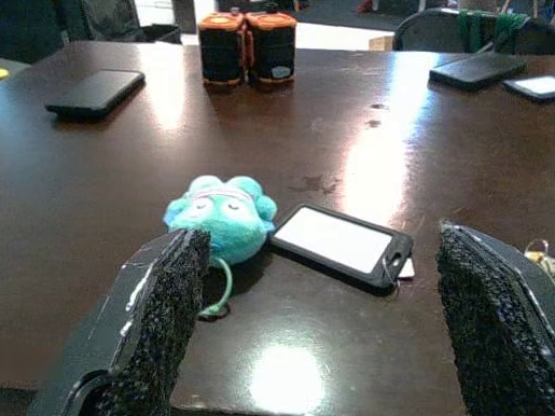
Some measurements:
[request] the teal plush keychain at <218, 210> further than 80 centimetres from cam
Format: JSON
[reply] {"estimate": false}
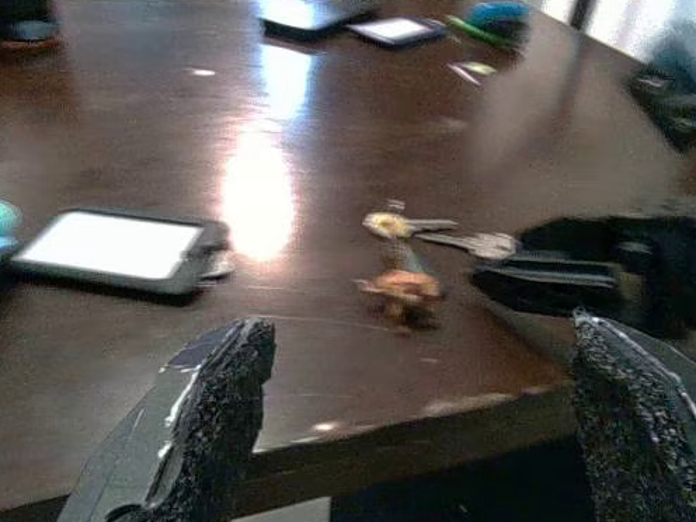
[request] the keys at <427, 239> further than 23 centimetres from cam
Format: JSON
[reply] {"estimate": true}
